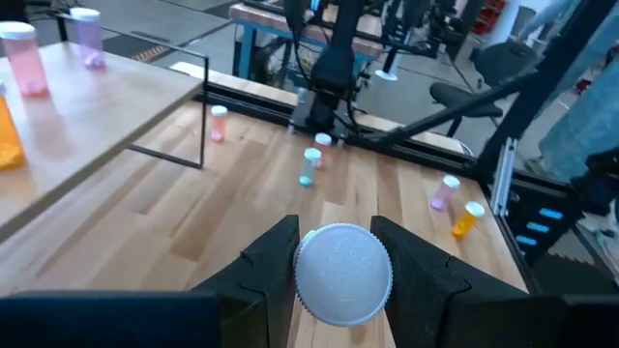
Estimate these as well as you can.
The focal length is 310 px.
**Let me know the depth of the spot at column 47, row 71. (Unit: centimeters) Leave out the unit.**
34.8

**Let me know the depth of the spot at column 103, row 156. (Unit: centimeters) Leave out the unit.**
26.3

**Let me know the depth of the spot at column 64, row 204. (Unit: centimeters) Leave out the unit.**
39.3

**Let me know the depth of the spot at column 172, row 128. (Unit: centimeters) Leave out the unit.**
58.1

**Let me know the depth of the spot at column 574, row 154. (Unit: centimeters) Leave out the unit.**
239.1

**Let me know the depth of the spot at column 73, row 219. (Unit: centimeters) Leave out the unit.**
37.8

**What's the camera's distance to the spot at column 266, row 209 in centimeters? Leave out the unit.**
46.7

